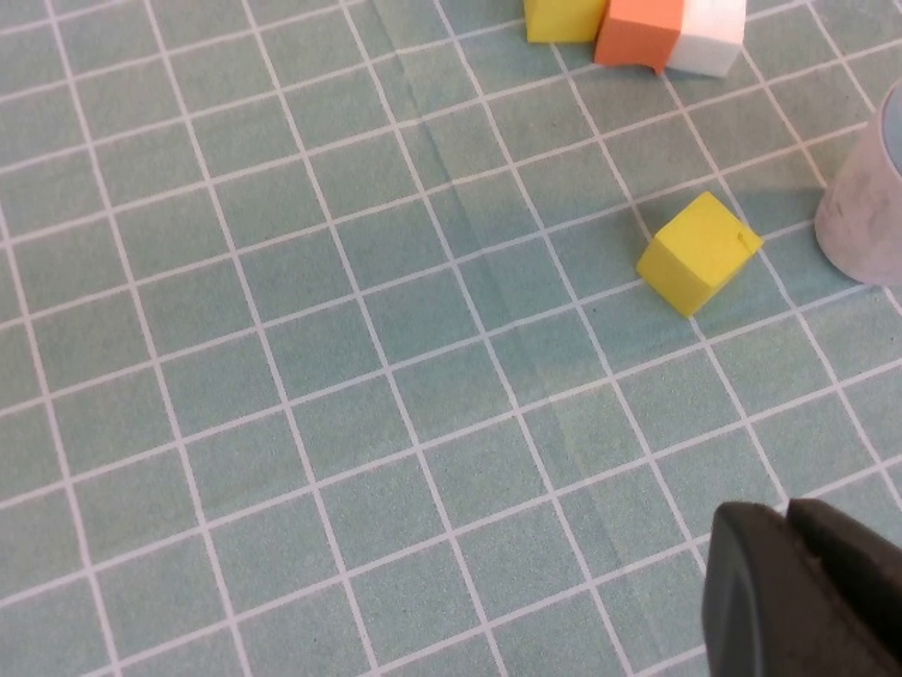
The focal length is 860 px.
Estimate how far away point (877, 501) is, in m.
0.380
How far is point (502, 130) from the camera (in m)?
0.438
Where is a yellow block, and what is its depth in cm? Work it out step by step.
Position in the image: (699, 250)
Opposite edges: (657, 292), (734, 215)
Size in the image = √((734 - 657)² + (292 - 215)²) = 109 px
True size ≈ 4.8 cm
Depth = focal length · true size / size in the image = 860 · 4.8 / 109 = 37.9 cm
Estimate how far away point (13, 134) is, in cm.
42.9
